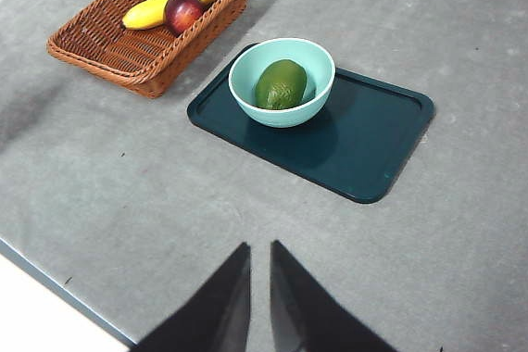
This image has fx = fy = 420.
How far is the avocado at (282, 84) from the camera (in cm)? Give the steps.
Real size ≈ 5.7 cm
Opposite edges: (256, 84), (306, 84)
Apparent size = 306 - 256 = 50 px
Distance = focal length × real size / apparent size = 420 × 5.7 / 50 = 47.9 cm
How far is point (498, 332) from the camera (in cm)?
33.5
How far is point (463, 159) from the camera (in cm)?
43.5
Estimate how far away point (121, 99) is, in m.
0.569
